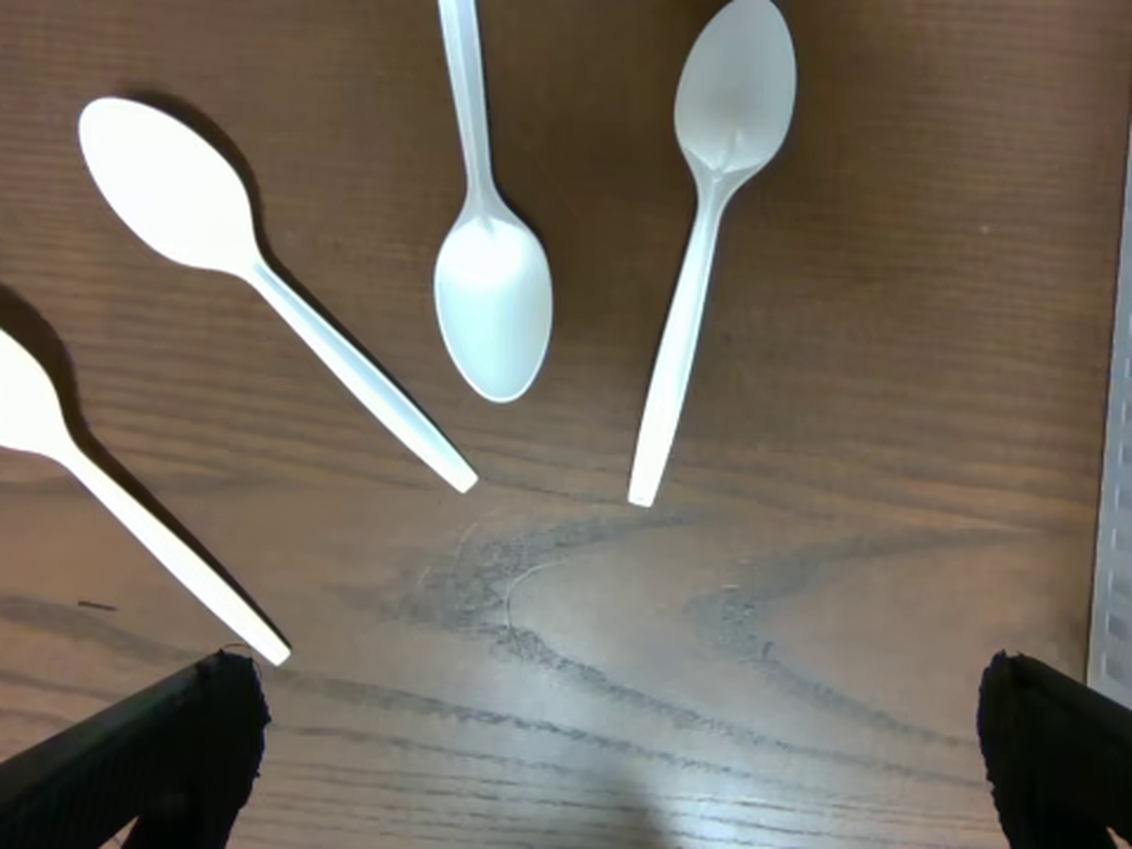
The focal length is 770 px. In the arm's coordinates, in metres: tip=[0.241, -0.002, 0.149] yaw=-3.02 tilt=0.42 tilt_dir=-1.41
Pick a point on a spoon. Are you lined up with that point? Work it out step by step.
Spoon: pixel (168, 180)
Where the gripper would land: (618, 511)
Offset right in the picture: about -0.147 m
Offset up in the picture: about 0.107 m
Picture right, in the arm's axes = (cos(yaw), sin(yaw)) = (cos(-3.02), sin(-3.02)) = (-0.993, -0.121)
Picture up, in the arm's axes = (-sin(yaw), cos(yaw)) = (0.121, -0.993)
Move = offset right * picture right + offset up * picture up = -0.147 * (-0.993, -0.121) + 0.107 * (0.121, -0.993) = (0.159, -0.088) m
Goal = tip + move = (0.241, -0.002) + (0.159, -0.088) = (0.400, -0.090) m
Length of the move = sqrt(0.159^2 + (-0.088)^2) = 0.182 m
Lined up (within 0.02 m)? 0.182 >= 0.02, so no
